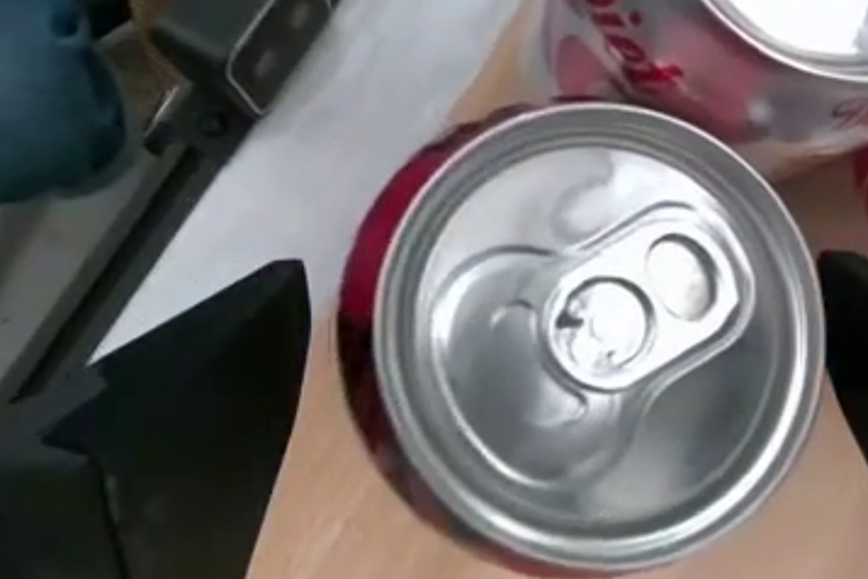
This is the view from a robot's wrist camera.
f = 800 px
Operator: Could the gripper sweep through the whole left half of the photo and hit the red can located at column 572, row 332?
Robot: no
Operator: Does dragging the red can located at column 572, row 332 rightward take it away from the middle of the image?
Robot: yes
